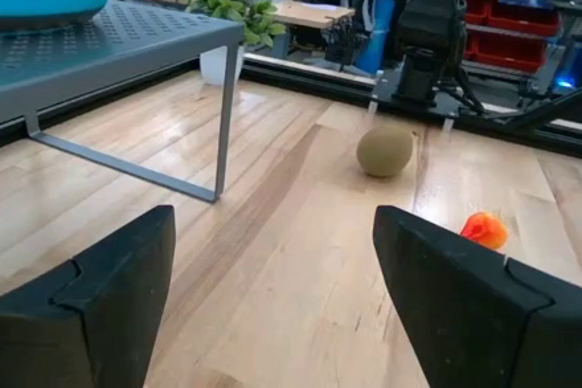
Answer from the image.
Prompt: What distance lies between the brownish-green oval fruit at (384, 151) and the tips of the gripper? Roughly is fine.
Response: 36 centimeters away.

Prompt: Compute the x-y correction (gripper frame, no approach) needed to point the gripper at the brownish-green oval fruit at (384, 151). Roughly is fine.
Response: Move 14 centimeters right and 9 centimeters down.

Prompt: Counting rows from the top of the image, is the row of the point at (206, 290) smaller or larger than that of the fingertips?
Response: The row number is larger for the point at (206, 290).

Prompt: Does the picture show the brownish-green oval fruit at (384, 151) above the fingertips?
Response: Yes.

